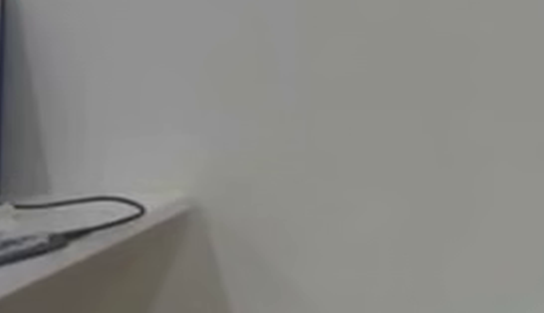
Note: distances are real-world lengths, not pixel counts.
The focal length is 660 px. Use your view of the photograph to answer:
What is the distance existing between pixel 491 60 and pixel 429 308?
0.881 feet

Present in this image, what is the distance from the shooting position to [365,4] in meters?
0.695

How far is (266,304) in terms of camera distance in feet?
2.468

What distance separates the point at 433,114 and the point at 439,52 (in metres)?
0.063

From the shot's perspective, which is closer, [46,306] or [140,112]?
[140,112]

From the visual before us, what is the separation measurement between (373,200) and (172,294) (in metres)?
0.271

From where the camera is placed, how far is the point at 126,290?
0.814m

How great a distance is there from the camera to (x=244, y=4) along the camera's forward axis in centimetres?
74.1

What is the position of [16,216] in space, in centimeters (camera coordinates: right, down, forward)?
(-23.8, 5.9, 65.9)

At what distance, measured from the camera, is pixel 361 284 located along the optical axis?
71.1 cm

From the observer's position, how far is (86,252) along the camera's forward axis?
22.28 inches

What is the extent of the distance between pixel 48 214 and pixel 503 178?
449 millimetres

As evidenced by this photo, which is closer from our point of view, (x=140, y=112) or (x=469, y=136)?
(x=469, y=136)

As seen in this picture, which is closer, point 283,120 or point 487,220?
point 487,220

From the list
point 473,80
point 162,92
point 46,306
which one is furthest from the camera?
point 46,306

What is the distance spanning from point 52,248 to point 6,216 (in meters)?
0.149

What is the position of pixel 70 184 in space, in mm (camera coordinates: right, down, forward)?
(-237, 36, 829)

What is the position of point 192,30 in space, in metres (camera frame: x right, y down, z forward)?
(-0.084, -0.137, 0.764)

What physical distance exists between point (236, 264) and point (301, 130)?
17.3 centimetres

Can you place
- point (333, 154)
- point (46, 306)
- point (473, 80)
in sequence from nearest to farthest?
point (473, 80) < point (333, 154) < point (46, 306)

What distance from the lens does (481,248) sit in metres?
0.664

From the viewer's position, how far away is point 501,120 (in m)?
0.652

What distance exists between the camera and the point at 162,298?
0.798 meters
